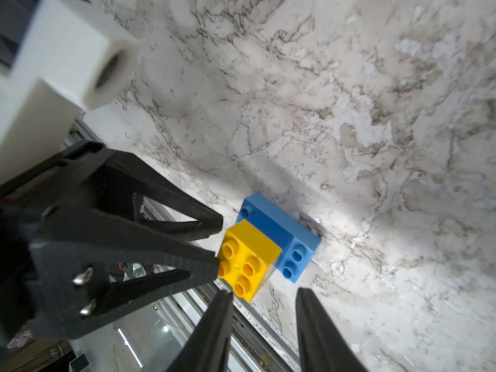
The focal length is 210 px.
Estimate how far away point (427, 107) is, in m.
0.11
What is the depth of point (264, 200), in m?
0.17
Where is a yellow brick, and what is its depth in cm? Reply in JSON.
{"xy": [248, 253], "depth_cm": 12.0}
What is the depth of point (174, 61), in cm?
20.8
